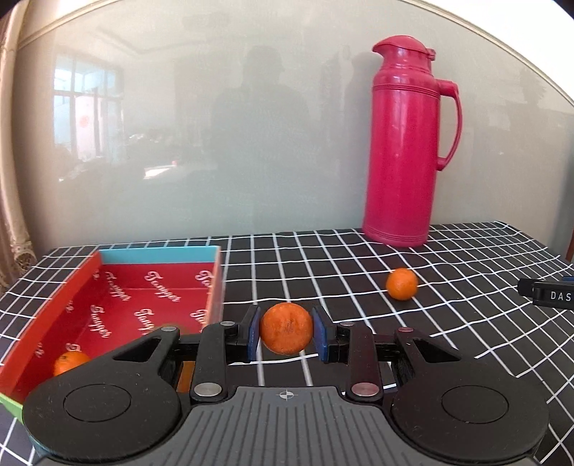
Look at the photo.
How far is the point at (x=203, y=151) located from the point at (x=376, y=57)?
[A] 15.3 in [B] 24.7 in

[A]

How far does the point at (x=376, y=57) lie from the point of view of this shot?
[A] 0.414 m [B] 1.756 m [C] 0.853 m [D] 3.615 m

[A]

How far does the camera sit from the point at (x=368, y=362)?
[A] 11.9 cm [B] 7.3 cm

[B]

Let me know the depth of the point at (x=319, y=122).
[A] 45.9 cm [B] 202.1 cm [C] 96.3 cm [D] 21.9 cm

[A]

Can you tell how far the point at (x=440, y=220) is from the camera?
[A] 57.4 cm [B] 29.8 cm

[A]

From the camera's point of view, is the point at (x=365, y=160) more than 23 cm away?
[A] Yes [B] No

[A]

